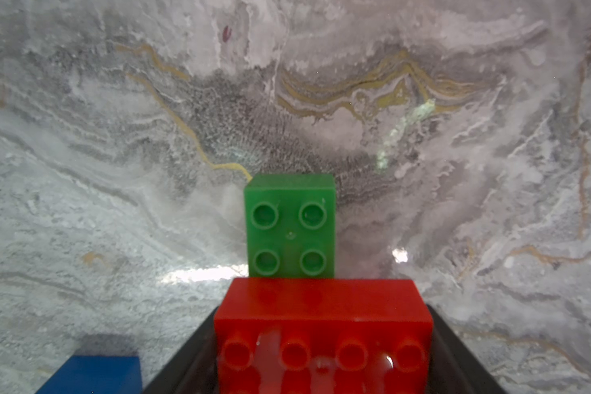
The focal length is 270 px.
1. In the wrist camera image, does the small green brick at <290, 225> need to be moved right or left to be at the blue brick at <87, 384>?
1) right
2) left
2
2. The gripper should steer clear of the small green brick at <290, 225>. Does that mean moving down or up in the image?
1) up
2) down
2
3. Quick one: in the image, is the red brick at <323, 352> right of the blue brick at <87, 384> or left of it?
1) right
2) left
1
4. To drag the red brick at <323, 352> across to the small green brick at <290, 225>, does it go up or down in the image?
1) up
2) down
1
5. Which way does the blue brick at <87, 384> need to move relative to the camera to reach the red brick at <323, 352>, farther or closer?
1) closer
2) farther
1
